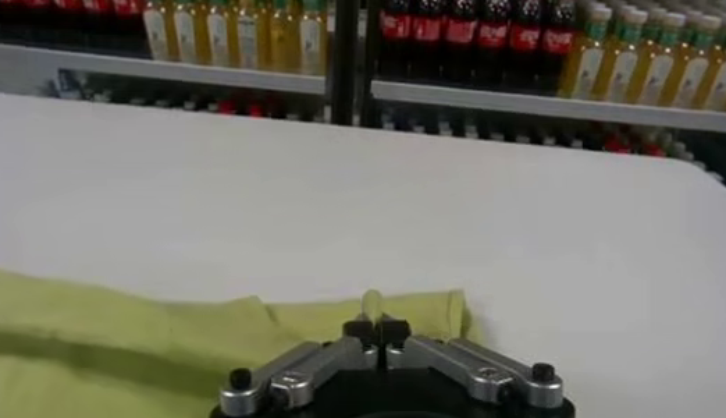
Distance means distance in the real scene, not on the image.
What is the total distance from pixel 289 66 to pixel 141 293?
34.45 inches

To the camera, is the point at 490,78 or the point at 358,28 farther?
the point at 490,78

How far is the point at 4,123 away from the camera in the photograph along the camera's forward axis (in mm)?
540

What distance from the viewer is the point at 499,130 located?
4.184ft

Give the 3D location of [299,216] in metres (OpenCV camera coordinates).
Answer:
(-0.057, 0.007, 0.412)

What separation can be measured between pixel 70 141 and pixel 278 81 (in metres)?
0.63

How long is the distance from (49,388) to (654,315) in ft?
1.28

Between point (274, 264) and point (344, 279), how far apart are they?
0.06 meters

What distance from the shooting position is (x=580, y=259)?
1.264ft

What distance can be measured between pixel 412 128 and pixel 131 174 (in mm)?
896

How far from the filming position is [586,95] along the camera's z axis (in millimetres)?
1053

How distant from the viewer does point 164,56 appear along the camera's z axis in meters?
1.10

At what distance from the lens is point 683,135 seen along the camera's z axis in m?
1.29

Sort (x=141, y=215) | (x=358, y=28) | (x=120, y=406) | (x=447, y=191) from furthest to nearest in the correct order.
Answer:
(x=358, y=28) → (x=447, y=191) → (x=141, y=215) → (x=120, y=406)

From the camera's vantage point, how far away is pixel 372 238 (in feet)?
1.28

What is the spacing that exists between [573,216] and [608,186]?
0.10 m

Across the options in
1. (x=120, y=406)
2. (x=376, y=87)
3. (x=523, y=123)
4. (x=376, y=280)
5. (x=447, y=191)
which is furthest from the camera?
(x=523, y=123)

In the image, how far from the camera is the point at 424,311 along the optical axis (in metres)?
0.29

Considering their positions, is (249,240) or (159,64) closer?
(249,240)

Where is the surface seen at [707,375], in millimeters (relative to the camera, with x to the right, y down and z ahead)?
(218, 105, 284)

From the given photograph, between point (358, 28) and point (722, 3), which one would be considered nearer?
point (358, 28)

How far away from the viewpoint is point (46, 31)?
3.666ft

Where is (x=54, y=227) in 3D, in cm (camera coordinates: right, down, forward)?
(-24.9, 1.5, 37.0)
